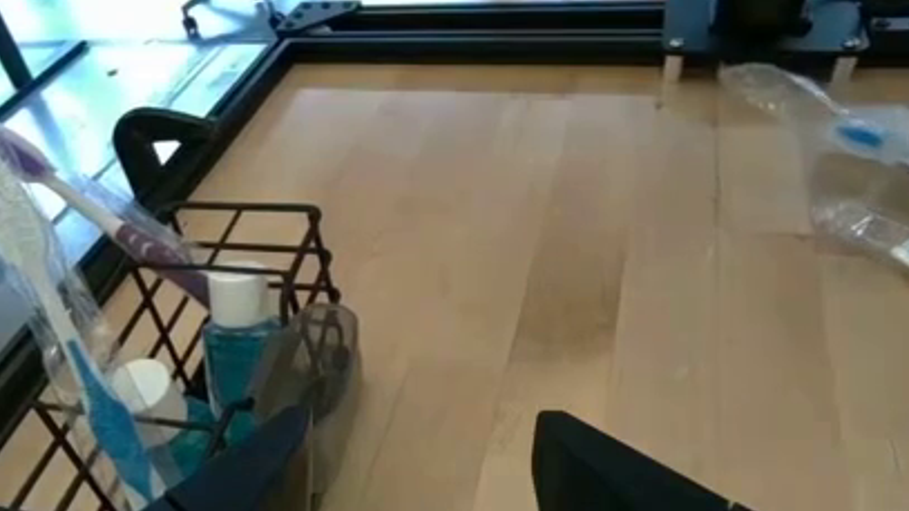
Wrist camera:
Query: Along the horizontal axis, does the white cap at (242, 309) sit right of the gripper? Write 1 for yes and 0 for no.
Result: 0
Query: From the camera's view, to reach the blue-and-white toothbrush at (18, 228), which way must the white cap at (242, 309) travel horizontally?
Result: left
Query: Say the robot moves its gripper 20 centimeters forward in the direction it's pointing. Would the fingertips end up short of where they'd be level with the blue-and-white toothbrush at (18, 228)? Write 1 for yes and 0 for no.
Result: 0
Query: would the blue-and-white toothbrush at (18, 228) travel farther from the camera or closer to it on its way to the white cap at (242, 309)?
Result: farther
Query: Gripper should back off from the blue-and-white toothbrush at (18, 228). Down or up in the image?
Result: down
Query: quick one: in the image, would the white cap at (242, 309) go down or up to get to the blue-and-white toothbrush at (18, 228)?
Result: up
